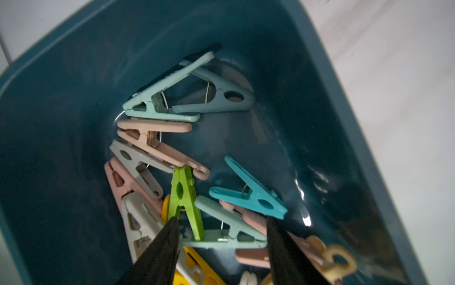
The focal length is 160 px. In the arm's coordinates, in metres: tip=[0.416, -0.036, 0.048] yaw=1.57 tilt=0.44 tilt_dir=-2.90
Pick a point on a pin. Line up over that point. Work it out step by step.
Pin: at (250, 239)
Where the gripper would land: (226, 212)
Offset right in the image ≈ 0.017 m
Offset up in the image ≈ -0.018 m
Image right, in the arm's axes = (cos(yaw), sin(yaw)) = (cos(1.57), sin(1.57)) = (0.001, 1.000)
Image up, in the arm's axes = (-sin(yaw), cos(yaw)) = (-1.000, 0.001)
Move = offset right × image right + offset up × image up = 0.017 × (0.001, 1.000) + (-0.018) × (-1.000, 0.001) = (0.018, 0.017) m
Target = tip + move = (0.416, -0.036) + (0.018, 0.017) = (0.434, -0.019) m
Length of the move = √(0.018² + 0.017²) = 0.025 m
Lined up to begin with (within 0.02 m)? 0.025 ≥ 0.02, so no
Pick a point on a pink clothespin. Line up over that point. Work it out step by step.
Pink clothespin: at (124, 184)
Where the gripper would land: (226, 212)
Offset right in the image ≈ -0.079 m
Offset up in the image ≈ 0.015 m
Image right, in the arm's axes = (cos(yaw), sin(yaw)) = (cos(1.57), sin(1.57)) = (0.001, 1.000)
Image up, in the arm's axes = (-sin(yaw), cos(yaw)) = (-1.000, 0.001)
Move = offset right × image right + offset up × image up = -0.079 × (0.001, 1.000) + 0.015 × (-1.000, 0.001) = (-0.015, -0.079) m
Target = tip + move = (0.416, -0.036) + (-0.015, -0.079) = (0.401, -0.115) m
Length of the move = √((-0.015)² + (-0.079)²) = 0.080 m
Lined up to begin with (within 0.02 m)? 0.080 ≥ 0.02, so no
